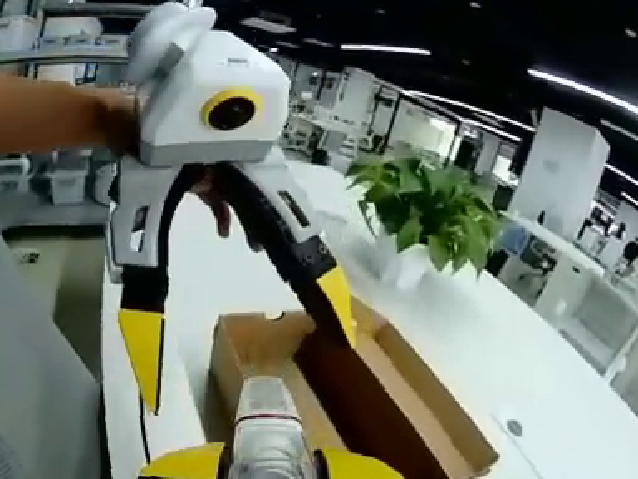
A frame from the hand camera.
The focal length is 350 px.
depth of the bottle @ (269, 466)
In centimetres, please. Answer in a sentence.
=> Along the camera's viewing axis, the bottle @ (269, 466) is 8.8 cm out.
Give the depth of the box @ (366, 398) relative to the camera. In centimetres, please. Answer in a sentence.
=> The box @ (366, 398) has a depth from the camera of 38.3 cm.
What is the depth separation between the point at (133, 180) and the point at (495, 188), the farther of the two? In centimetres, please. Answer in a sentence.
=> The extra depth of the point at (495, 188) over the point at (133, 180) is 509.2 cm.
Estimate the distance between the camera and the point at (409, 375). In centimetres, please. Answer in a sentence.
=> In this image, the depth of the point at (409, 375) is roughly 50.7 cm.
How much farther than the point at (363, 321) is the point at (32, 210) from the camera? In centimetres, please. Answer in a sentence.
=> The extra depth of the point at (32, 210) over the point at (363, 321) is 125.6 cm.
Say how far the box @ (366, 398) is from the point at (495, 188). In centimetres, please. Answer in a sentence.
=> Taking depth into account, the box @ (366, 398) and the point at (495, 188) are 574.8 cm apart.
How far does the point at (75, 110) lie from the point of view of this shot? In centimetres, please. Answer in a sentence.
=> The distance from the camera to the point at (75, 110) comes out to 18.5 cm.
